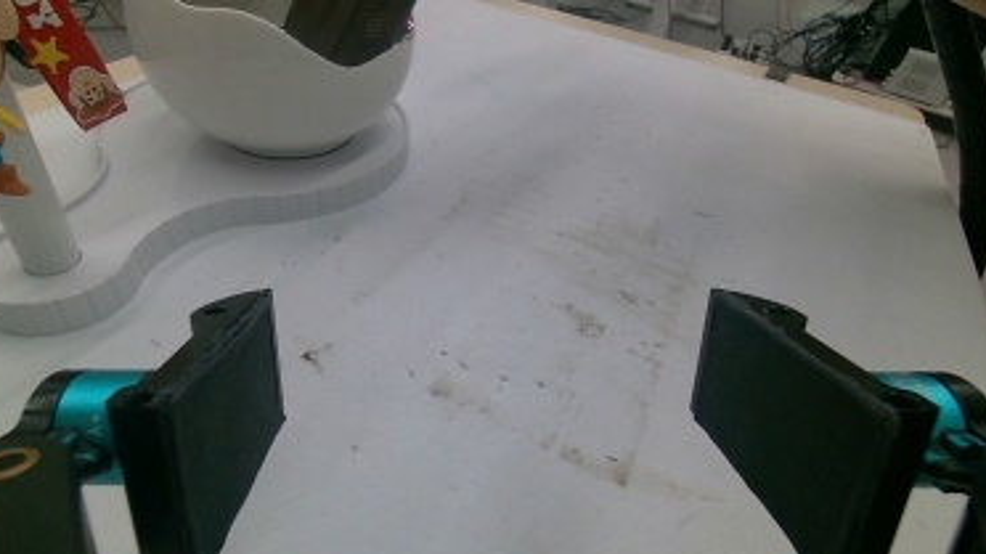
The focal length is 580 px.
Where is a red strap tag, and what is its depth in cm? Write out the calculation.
Location: (59, 49)
Opposite edges: (41, 72), (91, 43)
Apparent size = sqrt((91 - 41)^2 + (72 - 43)^2) = 58 px
Physical size ≈ 1.7 cm
Distance = focal length * physical size / apparent size = 580 * 1.7 / 58 = 17.0 cm
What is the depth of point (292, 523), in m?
0.165
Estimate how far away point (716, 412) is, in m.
0.101
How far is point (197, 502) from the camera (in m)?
0.071
